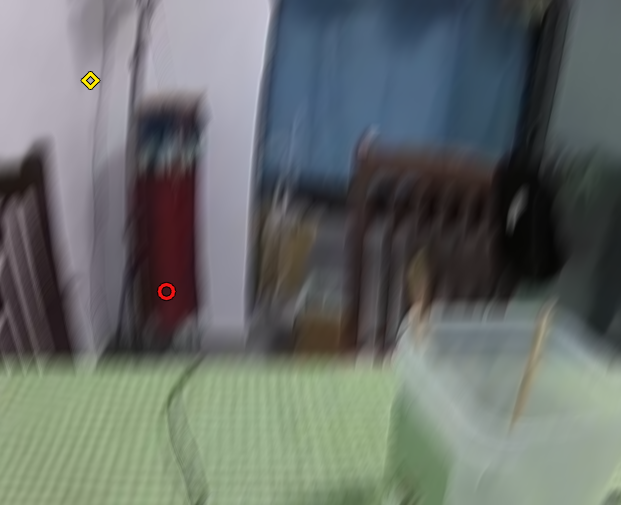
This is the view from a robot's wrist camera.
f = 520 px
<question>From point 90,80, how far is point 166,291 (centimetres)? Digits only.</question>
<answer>75</answer>
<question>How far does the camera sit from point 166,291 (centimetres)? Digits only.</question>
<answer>166</answer>
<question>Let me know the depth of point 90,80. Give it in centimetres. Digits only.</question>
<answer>150</answer>
